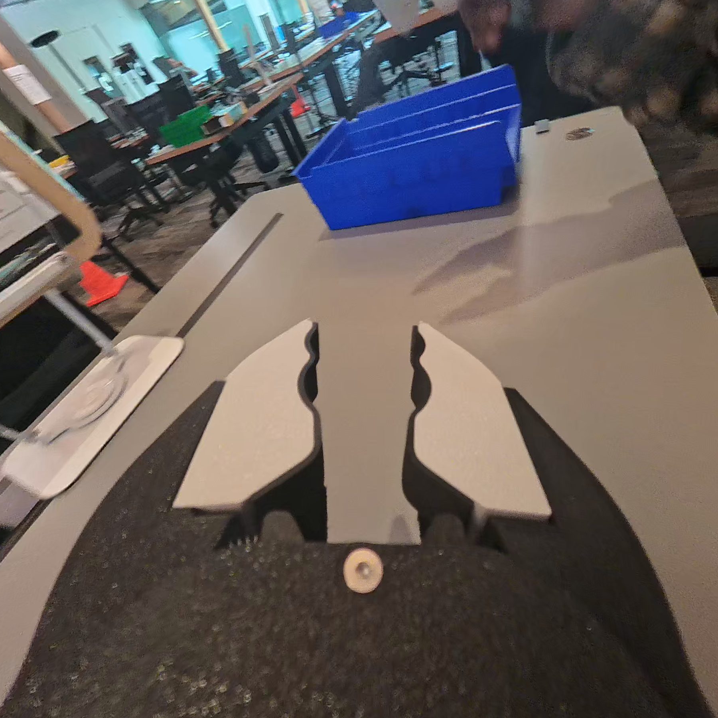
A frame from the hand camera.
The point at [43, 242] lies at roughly 35.6 cm from the camera.
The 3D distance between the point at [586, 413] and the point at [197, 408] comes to 24.5 cm.
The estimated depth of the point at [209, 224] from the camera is 314.1 cm.
